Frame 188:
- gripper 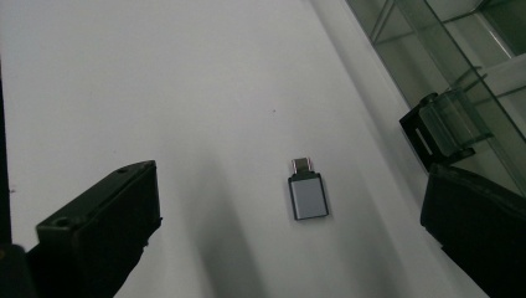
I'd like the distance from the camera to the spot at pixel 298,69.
5.6 inches
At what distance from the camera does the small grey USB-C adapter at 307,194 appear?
4.5 inches
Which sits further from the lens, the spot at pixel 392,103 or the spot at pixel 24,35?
The spot at pixel 24,35
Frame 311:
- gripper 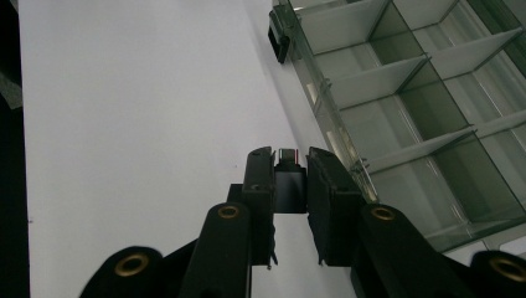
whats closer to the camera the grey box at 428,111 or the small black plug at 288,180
The small black plug
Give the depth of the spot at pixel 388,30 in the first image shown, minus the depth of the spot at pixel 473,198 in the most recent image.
-1.1 inches
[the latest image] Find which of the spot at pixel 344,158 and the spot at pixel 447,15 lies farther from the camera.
The spot at pixel 447,15
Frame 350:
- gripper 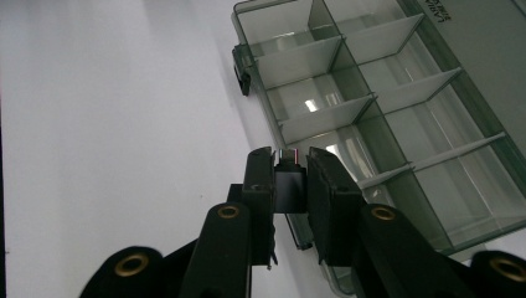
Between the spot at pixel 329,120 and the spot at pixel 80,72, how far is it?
8.2 inches
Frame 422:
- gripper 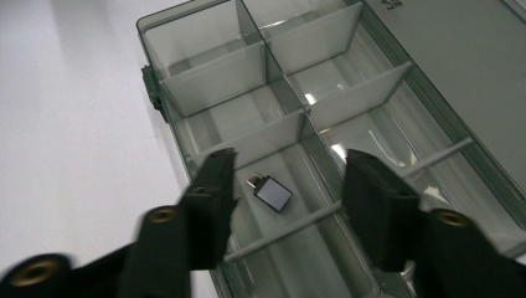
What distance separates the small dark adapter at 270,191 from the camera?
6.2 inches
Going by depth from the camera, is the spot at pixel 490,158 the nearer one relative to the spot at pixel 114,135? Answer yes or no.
Yes
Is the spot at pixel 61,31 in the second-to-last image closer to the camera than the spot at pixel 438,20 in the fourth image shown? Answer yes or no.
No
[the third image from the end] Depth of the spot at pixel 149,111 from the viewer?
7.5 inches
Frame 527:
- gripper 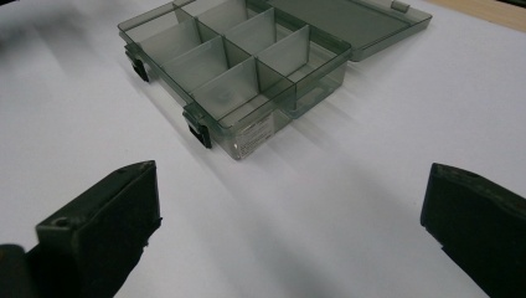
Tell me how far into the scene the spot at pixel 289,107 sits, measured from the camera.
7.8 inches
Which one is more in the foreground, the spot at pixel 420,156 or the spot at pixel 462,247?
The spot at pixel 462,247
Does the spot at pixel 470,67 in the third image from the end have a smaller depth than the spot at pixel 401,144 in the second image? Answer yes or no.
No
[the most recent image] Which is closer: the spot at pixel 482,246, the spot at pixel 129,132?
The spot at pixel 482,246
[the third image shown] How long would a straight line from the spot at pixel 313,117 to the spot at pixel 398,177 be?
2.5 inches
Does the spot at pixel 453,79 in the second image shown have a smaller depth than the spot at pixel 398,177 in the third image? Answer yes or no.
No
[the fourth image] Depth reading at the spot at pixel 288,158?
6.7 inches
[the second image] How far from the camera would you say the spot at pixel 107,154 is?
7.1 inches
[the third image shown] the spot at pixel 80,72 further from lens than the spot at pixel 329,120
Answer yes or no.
Yes
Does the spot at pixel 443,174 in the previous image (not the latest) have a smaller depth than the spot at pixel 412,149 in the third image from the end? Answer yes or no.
Yes
